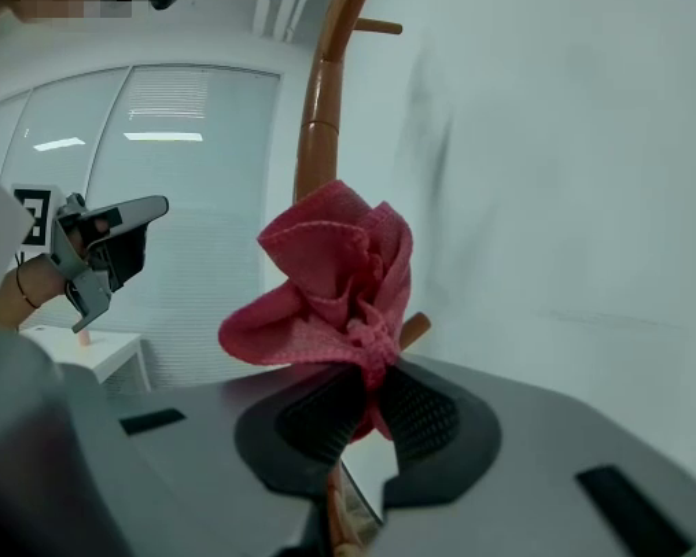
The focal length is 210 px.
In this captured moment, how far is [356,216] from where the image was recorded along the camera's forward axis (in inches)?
4.09

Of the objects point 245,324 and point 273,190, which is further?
point 273,190

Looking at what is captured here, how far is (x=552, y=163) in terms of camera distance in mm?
139

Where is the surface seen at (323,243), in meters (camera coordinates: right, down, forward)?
(-0.012, -0.017, 0.099)

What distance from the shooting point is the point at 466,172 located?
0.250 m

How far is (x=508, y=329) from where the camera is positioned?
8.60 inches

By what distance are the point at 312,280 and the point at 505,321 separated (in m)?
0.255

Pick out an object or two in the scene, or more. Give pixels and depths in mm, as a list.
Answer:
- pole (323, 109): 132 mm
- pink cloth (334, 281): 103 mm

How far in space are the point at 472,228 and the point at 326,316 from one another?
0.257 meters

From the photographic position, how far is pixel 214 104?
2.640 feet

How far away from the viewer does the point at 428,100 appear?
11.27 inches

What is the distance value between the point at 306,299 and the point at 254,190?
1.072m

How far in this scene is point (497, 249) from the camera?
8.85 inches

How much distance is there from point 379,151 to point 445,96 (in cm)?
23.1

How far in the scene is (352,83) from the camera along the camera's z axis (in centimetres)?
58.6

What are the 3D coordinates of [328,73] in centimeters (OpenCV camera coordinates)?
(-2.2, -17.5, 12.9)

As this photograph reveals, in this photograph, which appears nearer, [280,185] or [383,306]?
[383,306]

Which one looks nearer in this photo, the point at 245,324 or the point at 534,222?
the point at 245,324
